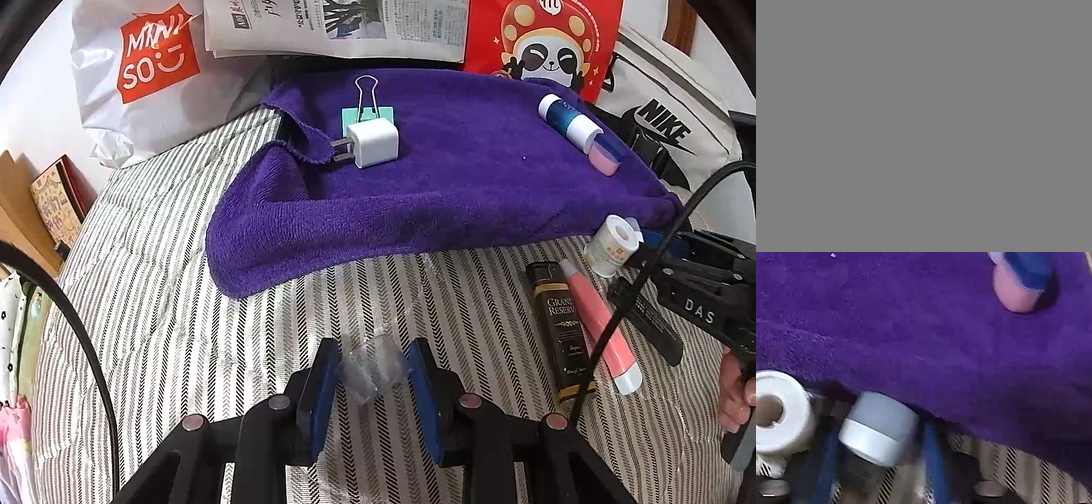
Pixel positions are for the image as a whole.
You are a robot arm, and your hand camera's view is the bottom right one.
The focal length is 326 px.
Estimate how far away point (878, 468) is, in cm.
11.8
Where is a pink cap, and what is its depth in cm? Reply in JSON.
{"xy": [1016, 292], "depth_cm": 14.9}
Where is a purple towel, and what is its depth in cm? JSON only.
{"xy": [849, 281], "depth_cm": 17.1}
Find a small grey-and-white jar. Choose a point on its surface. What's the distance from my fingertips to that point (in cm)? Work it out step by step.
Where the fingertips would meet: at (885, 433), depth ≈ 12.9 cm
Small grey-and-white jar: at (878, 426), depth ≈ 10.7 cm
Ahead = object depth - fingertip depth = 10.7 - 12.9 = -2.2 cm
Right of the fingertips ≈ -0.2 cm
Down from the fingertips ≈ -0.9 cm
Straight-line distance = sqrt(ahead^2 + right^2 + down^2) = sqrt((-2.2)^2 + (-0.2)^2 + (-0.9)^2) = 2.4 cm
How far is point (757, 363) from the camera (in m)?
0.112
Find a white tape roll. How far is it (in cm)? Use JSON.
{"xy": [770, 413], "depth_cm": 10.4}
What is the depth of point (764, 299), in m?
0.162
